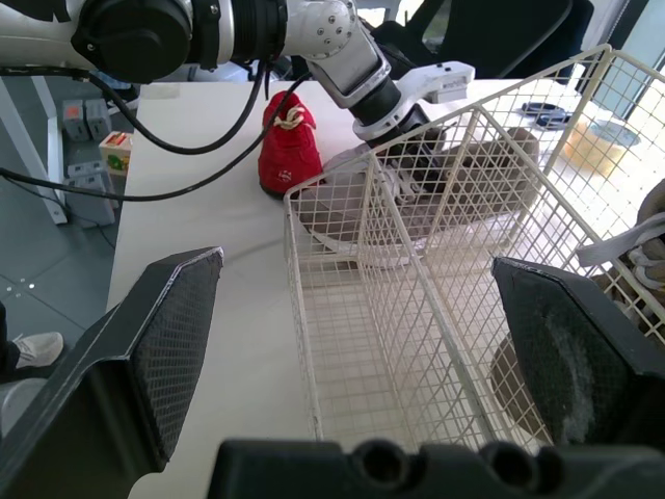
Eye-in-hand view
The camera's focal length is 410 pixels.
1. Pixel (217,26) closer than 50cm to the lens? Reply YES or NO.
YES.
2. In this image, which is closer: pixel (367,89) or the small shoe @ (289,145)? Tell me briefly.
It's pixel (367,89).
3. Checking: how far is pixel (627,235) from my camera right now? Tell me briefly.
I'd say 15.1cm.
4. 160cm: is pixel (542,124) farther than that from the camera? Reply YES or NO.
NO.
5. Do you think pixel (346,434) or pixel (622,32) is closer to the camera? Tell me briefly.
Pixel (346,434) is closest.
6. Range to pixel (266,36)? Tell me briefly.
Close to 30.0cm.
7. Roughly how far is the small shoe @ (289,145) from pixel (627,235) in the actual scene? Tell me briefly.
I get 35.9cm.
